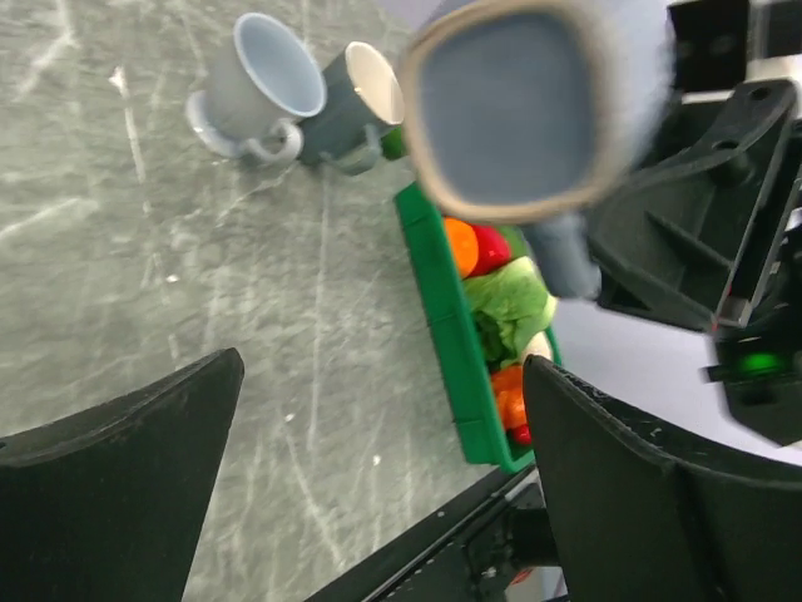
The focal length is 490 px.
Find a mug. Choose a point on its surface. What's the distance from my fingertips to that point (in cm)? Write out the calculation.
Where the fingertips would meet: at (379, 362), depth ≈ 14.9 cm
Mug: at (238, 107), depth ≈ 37.7 cm
Ahead = object depth − fingertip depth = 37.7 − 14.9 = 22.8 cm
Right of the fingertips ≈ -11.8 cm
Down from the fingertips ≈ -17.0 cm
Straight-line distance = √(ahead² + right² + down²) = √(22.8² + (-11.8)² + (-17.0)²) = 30.8 cm
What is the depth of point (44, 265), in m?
0.298
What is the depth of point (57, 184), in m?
0.317
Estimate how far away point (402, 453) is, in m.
0.495
